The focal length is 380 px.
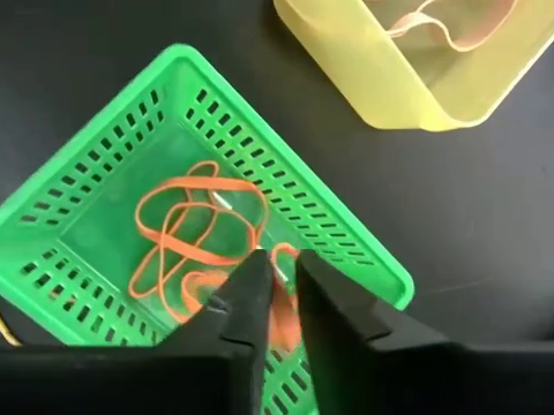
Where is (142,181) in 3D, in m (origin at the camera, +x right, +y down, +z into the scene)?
(-0.069, -0.013, 0.188)

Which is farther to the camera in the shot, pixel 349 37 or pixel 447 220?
pixel 447 220

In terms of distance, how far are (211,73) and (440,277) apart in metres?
0.198

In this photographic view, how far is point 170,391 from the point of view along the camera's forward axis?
3.4cm

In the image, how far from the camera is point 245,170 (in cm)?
19.1

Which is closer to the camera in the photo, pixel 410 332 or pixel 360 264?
pixel 410 332

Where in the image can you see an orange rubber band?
(283, 310)

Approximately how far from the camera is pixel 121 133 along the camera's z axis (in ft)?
0.509

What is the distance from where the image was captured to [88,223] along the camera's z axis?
18.0 centimetres

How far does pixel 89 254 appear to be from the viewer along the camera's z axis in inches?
7.12

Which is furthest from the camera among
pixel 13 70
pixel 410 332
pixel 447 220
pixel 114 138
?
pixel 447 220

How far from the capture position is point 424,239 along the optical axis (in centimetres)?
24.9

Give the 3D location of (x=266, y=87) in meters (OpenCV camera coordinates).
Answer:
(-0.006, -0.069, 0.213)

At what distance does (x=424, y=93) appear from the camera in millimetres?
168

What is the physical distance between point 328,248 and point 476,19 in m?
0.165

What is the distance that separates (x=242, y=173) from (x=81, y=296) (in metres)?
0.095

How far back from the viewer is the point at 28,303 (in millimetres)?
126

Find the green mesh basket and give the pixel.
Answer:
[94,249]

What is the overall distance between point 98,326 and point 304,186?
104mm
